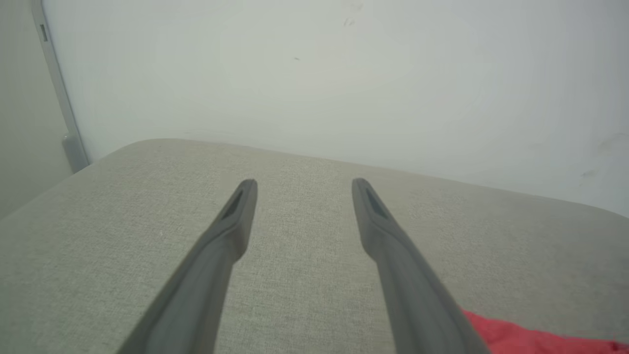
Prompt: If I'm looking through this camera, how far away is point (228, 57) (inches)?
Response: roughly 22.2 in

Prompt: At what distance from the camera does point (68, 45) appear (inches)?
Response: roughly 22.7 in

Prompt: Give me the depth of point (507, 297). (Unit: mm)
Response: roughly 248 mm

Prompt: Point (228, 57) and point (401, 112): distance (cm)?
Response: roughly 43.4 cm

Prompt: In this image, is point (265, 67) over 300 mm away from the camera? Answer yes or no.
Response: yes

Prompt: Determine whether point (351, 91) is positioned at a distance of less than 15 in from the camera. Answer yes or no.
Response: no

